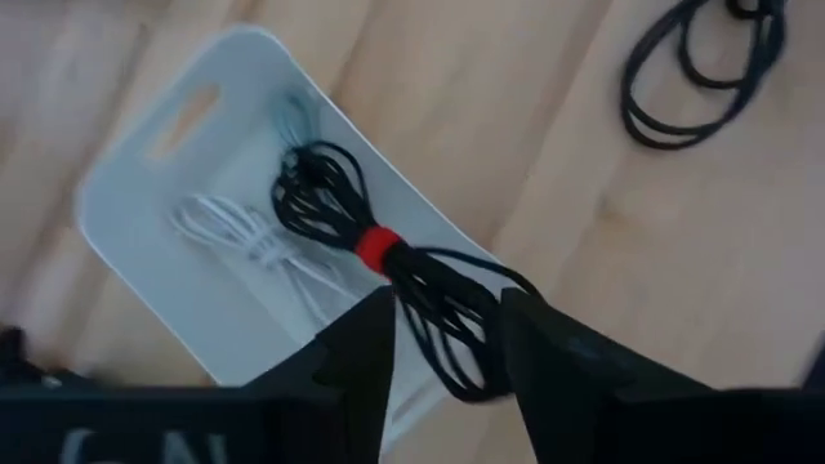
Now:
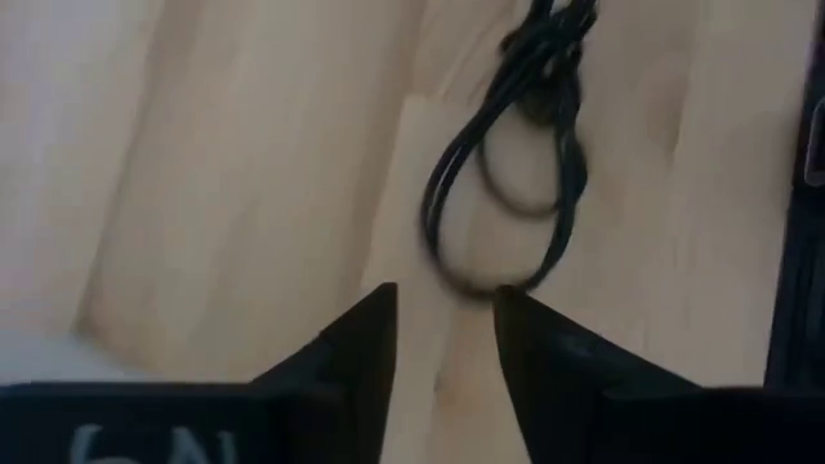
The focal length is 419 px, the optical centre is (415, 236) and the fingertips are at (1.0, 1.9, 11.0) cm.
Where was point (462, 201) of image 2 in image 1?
[653, 72]
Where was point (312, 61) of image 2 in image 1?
out of view
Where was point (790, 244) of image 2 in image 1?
out of view
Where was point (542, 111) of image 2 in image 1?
[745, 6]
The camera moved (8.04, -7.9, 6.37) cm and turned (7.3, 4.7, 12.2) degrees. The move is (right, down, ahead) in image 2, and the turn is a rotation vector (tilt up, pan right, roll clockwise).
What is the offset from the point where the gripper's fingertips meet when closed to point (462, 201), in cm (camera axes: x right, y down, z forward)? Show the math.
In image 1: (653, 72)
Lens distortion: small
With the camera's turn undone = (653, 72) rotated by (-7.3, -4.7, -12.2) degrees = (570, 97)
Shift in x = 570 − 462 = 108 px
Pixels from centre = 570 − 415 = 155 px
Depth = (focal length × move right − pixels from centre × move ahead) / shift = (419 × 8.04 − 155 × 6.37) / 108 = (3368.76 − 987.35) / 108 = 2381.41 / 108 = 22.1 cm
Right of the camera = (x − centre x) × depth / focal length = (462 − 415) × 22.1 / 419 = 2.5 cm
Down from the camera = (y − centre y) × depth / focal length = (201 − 236) × 22.1 / 419 = -1.8 cm
Offset = (right, down, depth) − fingertips = (2.5, -1.8, 22.1) − (1.0, 1.9, 11.0) = (1.5, -3.7, 11.1) cm
Is that point where the fingertips would close? no
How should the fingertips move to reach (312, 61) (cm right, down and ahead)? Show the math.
In image 1: out of view, so can't triangulate
Depth ≈ 22.4 cm
Right of the camera = (x − centre x) × depth / focal length = (312 − 415) × 22.4 / 419 = -5.5 cm
Down from the camera = (y − centre y) × depth / focal length = (61 − 236) × 22.4 / 419 = -9.4 cm
Offset = (right, down, depth) − fingertips = (-5.5, -9.4, 22.4) − (1.0, 1.9, 11.0) = (-6.5, -11.3, 11.4) cm
Is that point where the fingertips would close? no
